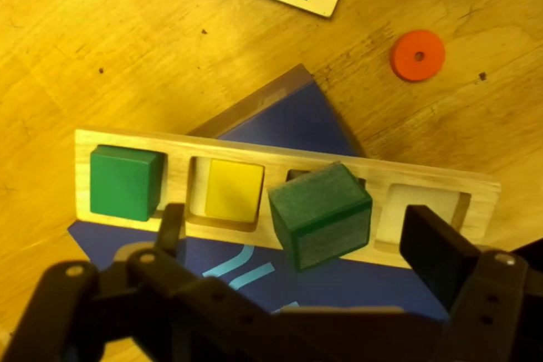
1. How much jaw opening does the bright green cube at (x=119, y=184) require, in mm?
37 mm.
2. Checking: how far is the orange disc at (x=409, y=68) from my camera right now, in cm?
30.0 cm.
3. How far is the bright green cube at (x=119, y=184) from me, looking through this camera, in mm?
206 mm.
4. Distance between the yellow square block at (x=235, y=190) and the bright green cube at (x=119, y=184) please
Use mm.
60 mm.
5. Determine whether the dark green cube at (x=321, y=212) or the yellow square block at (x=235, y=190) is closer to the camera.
The dark green cube.
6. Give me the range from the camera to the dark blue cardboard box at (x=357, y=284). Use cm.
23.5 cm.
